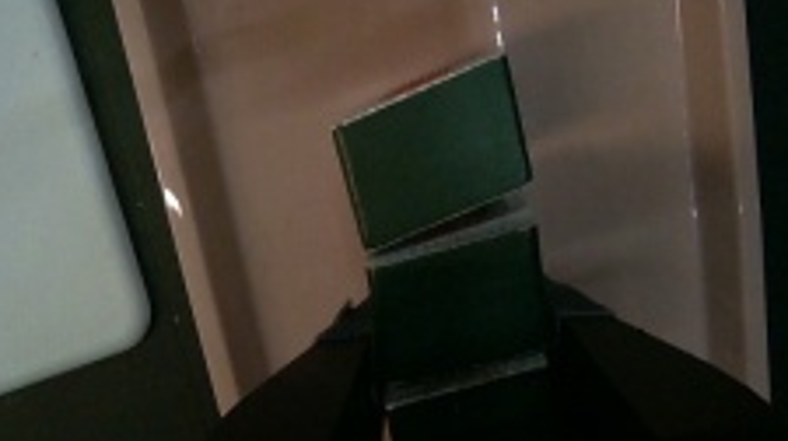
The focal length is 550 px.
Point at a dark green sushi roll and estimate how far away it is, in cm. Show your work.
Position in the image: (439, 159)
Edge pixels: (349, 192), (519, 118)
Apparent size = √((519 - 349)² + (192 - 118)²) = 185 px
Actual size ≈ 3.4 cm
Depth = focal length · actual size / apparent size = 550 · 3.4 / 185 = 10.1 cm
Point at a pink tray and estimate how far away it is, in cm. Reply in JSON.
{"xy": [639, 82], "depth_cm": 14.6}
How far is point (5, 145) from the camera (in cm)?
13.8
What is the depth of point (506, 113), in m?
0.10
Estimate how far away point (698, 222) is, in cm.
15.5
